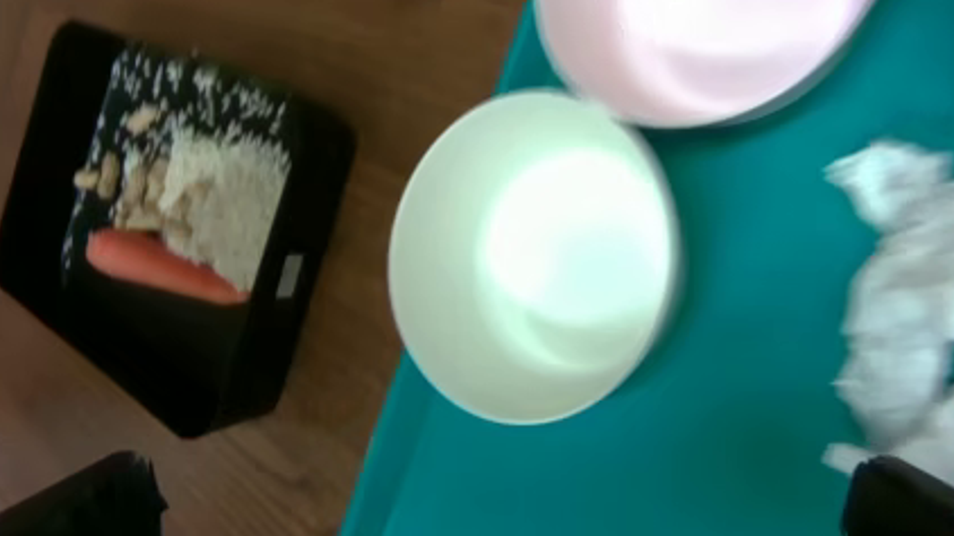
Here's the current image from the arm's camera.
Question: As seen from the camera, a string stretched from the gripper to the carrot would run in which direction, right or left?
Answer: left

Question: Would the carrot survive a crop that discards the left half of the image?
Answer: no

Question: After a top-bottom mirror of this image, would the part of the black tray @ column 195, row 353 sit in the left or right half?
Answer: left

Question: Does the part of the black tray @ column 195, row 353 lie within pixel columns 0 to width / 2?
Answer: yes

